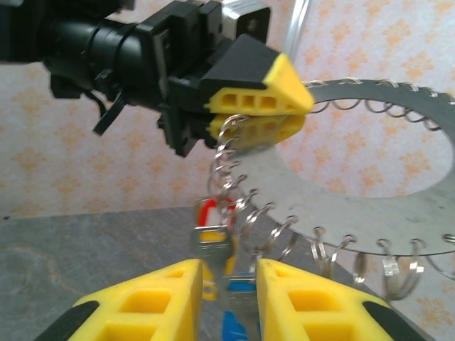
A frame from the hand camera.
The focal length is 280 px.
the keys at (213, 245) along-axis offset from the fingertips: 4.5 centimetres
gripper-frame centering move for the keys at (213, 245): Left 0.9 centimetres / down 2.8 centimetres
